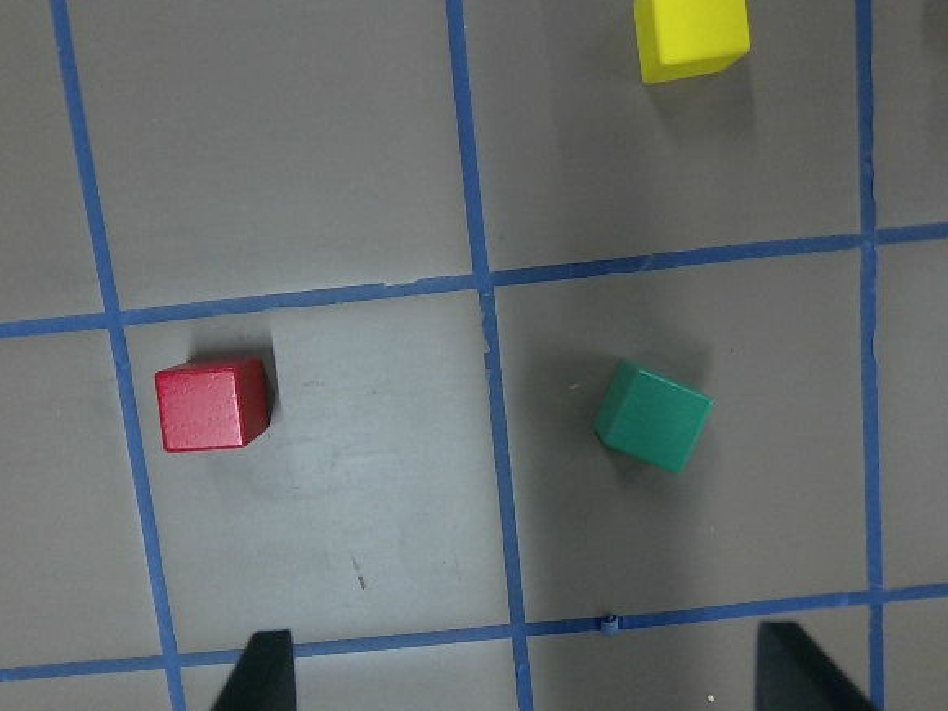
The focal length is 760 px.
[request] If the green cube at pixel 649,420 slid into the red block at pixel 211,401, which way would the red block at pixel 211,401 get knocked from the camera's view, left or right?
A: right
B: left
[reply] B
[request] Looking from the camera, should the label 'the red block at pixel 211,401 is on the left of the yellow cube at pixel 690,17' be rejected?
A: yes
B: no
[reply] B
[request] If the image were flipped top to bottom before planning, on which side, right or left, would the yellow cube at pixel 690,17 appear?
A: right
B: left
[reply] A
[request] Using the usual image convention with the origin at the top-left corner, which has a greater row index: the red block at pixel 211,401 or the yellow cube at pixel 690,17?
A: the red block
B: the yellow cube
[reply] A
